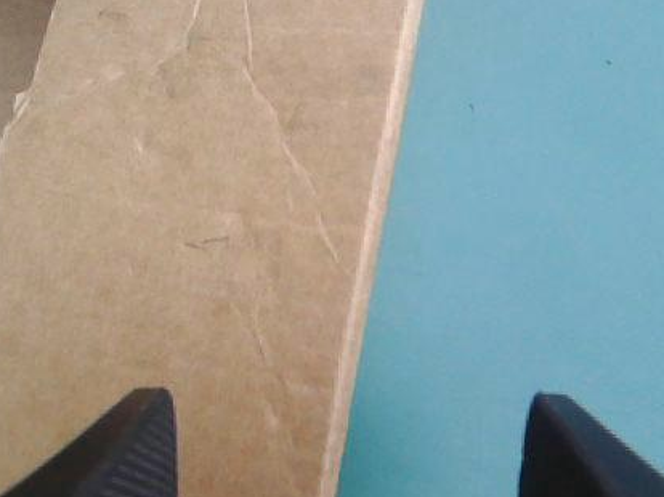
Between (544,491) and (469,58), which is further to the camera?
(469,58)

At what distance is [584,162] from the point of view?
288 millimetres

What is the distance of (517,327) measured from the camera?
276mm

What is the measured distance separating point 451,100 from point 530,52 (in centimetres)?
3.6

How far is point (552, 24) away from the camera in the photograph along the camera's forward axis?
29.8cm

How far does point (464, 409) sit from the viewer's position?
0.884ft

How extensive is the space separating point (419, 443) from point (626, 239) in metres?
0.104

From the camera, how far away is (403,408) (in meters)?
0.269

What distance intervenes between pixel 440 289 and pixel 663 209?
87mm

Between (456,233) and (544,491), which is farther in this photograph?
(456,233)

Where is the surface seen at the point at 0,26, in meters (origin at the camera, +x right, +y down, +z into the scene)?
(-0.114, -0.077, 0.276)

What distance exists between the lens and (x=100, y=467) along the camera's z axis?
0.093m

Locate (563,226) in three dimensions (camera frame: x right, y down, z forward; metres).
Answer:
(0.083, -0.008, 0.283)

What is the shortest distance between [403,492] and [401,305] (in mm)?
62

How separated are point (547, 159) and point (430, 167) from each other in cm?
4.3

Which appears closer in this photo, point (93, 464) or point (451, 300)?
point (93, 464)

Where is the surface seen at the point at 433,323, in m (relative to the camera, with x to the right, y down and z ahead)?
(0.035, 0.026, 0.274)

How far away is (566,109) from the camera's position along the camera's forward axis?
29.2cm

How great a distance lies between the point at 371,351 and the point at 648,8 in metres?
0.168

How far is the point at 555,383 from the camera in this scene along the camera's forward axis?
0.895 feet

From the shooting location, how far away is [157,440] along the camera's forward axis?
0.361 ft
